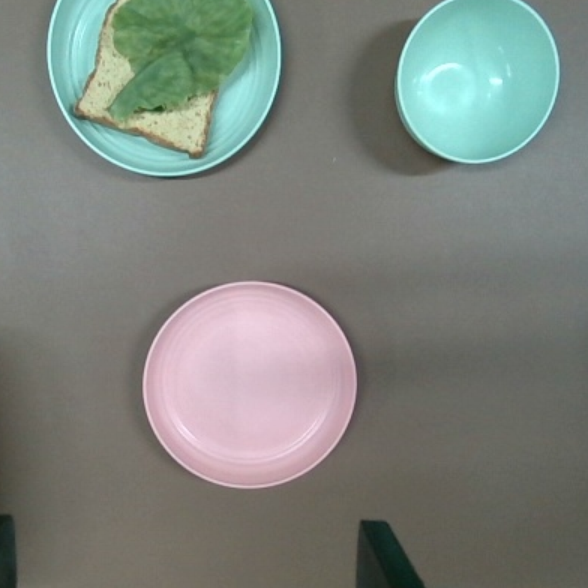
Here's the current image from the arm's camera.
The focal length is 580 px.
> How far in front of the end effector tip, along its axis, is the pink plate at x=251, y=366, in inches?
15.5
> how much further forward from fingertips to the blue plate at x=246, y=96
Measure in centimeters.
36.8
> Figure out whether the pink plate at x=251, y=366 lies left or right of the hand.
right
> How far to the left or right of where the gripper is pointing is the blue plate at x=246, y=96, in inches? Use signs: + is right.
+1.2
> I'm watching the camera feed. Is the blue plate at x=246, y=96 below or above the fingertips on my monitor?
above
